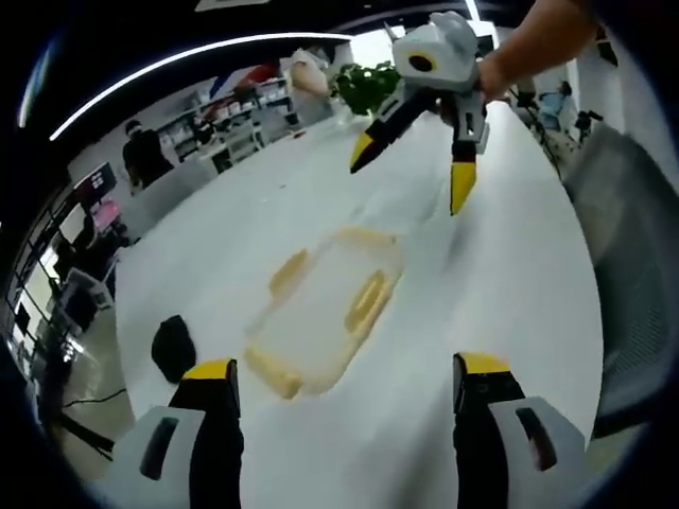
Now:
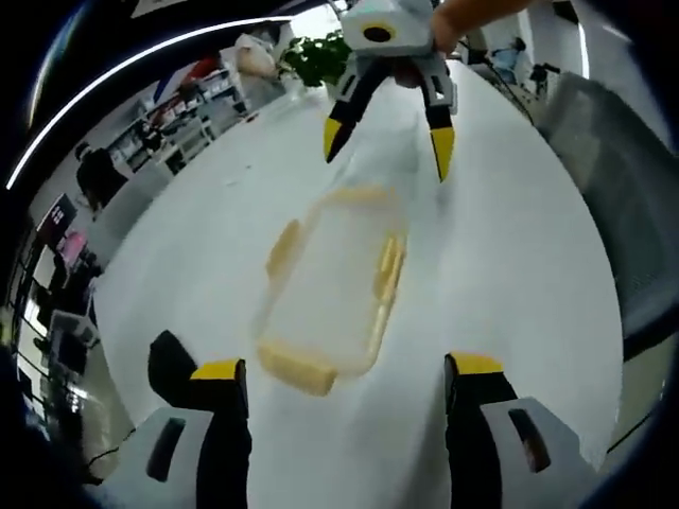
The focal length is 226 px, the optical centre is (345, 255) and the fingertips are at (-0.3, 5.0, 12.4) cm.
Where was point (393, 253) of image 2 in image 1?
[374, 295]
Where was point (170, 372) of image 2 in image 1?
[172, 352]
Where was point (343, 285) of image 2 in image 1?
[328, 314]
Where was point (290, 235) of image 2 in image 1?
[295, 263]
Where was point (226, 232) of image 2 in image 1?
[248, 244]
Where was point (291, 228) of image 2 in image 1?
[298, 257]
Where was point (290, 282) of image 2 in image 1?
[288, 302]
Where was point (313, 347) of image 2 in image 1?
[290, 359]
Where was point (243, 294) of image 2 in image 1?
[248, 302]
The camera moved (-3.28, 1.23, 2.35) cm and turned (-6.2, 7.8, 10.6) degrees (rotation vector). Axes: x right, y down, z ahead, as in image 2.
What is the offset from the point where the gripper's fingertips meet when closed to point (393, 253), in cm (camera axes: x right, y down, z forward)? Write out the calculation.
Match in image 1: (374, 295)
Lens distortion: small
With the camera's turn undone = (374, 295) rotated by (6.2, -7.8, -10.6) degrees = (348, 267)
Shift in x = 348 − 393 = -45 px
Pixels from centre = 348 − 345 = 3 px
Depth = (focal length × move right − pixels from centre × move ahead) / shift = (226 × (-3.28) − 3 × 2.35) / (-45) = (-741.28 − 7.05) / (-45) = -748.33 / (-45) = 16.6 cm
Right of the camera = (x − centre x) × depth / focal length = (393 − 345) × 16.6 / 226 = 3.5 cm
Down from the camera = (y − centre y) × depth / focal length = (253 − 255) × 16.6 / 226 = -0.1 cm
Offset = (right, down, depth) − fingertips = (3.5, -0.1, 16.6) − (-0.3, 5.0, 12.4) = (3.8, -5.1, 4.2) cm
Between the fingers? no
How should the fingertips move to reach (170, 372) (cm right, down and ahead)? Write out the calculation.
Match in image 1: (172, 352)
Lens distortion: too large to triangulate
Depth by eye ≈ 14.4 cm
Right of the camera ≈ -16.7 cm
Down from the camera ≈ 11.2 cm
Offset = (right, down, depth) − fingertips = (-16.7, 11.2, 14.4) − (-0.3, 5.0, 12.4) = (-16.4, 6.2, 2.0) cm
Between the fingers? no
